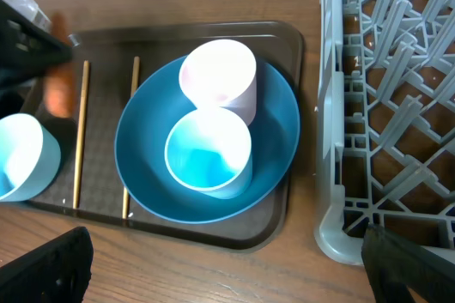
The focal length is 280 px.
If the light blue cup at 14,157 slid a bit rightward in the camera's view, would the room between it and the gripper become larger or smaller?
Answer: smaller
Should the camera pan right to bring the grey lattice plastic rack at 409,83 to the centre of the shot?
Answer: yes
